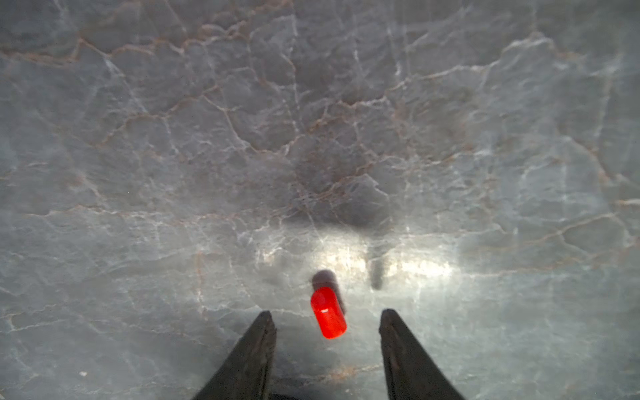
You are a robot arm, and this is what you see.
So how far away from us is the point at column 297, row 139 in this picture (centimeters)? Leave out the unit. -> 8.1
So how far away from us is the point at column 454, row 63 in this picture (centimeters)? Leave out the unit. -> 6.9
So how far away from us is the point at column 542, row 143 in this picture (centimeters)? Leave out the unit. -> 7.7
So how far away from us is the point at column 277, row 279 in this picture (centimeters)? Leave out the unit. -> 10.7
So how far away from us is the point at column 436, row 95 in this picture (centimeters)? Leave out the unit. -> 7.3
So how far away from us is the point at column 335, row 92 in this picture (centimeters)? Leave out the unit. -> 7.4
